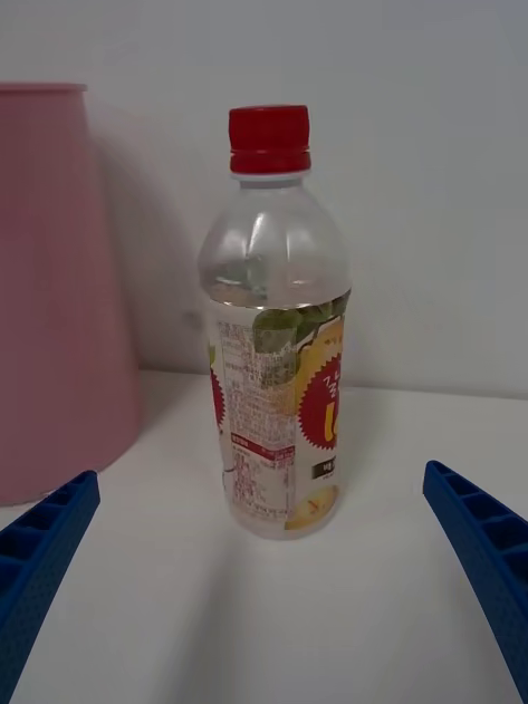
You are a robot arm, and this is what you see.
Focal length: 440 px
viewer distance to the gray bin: No gray bin in this image
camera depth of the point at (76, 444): 27 centimetres
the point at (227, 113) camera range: 29 centimetres
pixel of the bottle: (275, 335)
